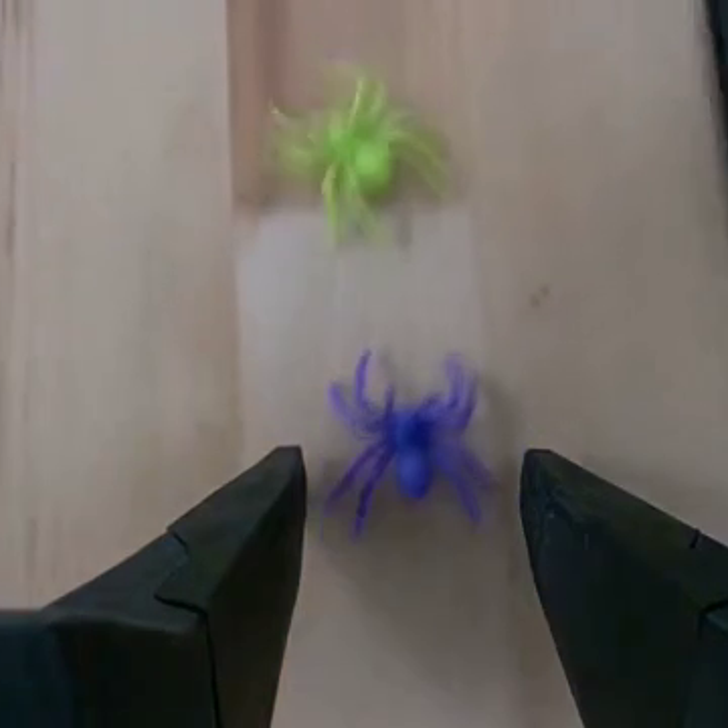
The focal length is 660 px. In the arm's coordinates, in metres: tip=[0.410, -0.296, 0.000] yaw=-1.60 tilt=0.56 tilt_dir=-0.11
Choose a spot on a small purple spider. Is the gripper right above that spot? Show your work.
Small purple spider: at (411, 435)
Where the gripper would land: (416, 484)
Offset right in the picture ≈ 0.000 m
Offset up in the picture ≈ 0.009 m
Picture right, in the arm's axes = (cos(yaw), sin(yaw)) = (cos(-1.60), sin(-1.60)) = (-0.029, -1.000)
Picture up, in the arm's axes = (-sin(yaw), cos(yaw)) = (1.000, -0.029)
Move = offset right * picture right + offset up * picture up = 0.000 * (-0.029, -1.000) + 0.009 * (1.000, -0.029) = (0.009, 0.000) m
Goal = tip + move = (0.410, -0.296) + (0.009, 0.000) = (0.419, -0.296) m
Distance to move = sqrt(0.009^2 + 0.000^2) = 0.009 m
Lined up (within 0.02 m)? 0.009 < 0.02, so yes
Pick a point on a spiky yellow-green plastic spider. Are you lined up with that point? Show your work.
Spiky yellow-green plastic spider: at (348, 148)
Where the gripper would land: (416, 484)
Offset right in the picture ≈ -0.012 m
Offset up in the picture ≈ 0.063 m
Picture right, in the arm's axes = (cos(yaw), sin(yaw)) = (cos(-1.60), sin(-1.60)) = (-0.029, -1.000)
Picture up, in the arm's axes = (-sin(yaw), cos(yaw)) = (1.000, -0.029)
Move = offset right * picture right + offset up * picture up = -0.012 * (-0.029, -1.000) + 0.063 * (1.000, -0.029) = (0.063, 0.010) m
Goal = tip + move = (0.410, -0.296) + (0.063, 0.010) = (0.473, -0.286) m
Distance to move = sqrt(0.063^2 + 0.010^2) = 0.064 m
Lined up (within 0.02 m)? 0.064 >= 0.02, so no
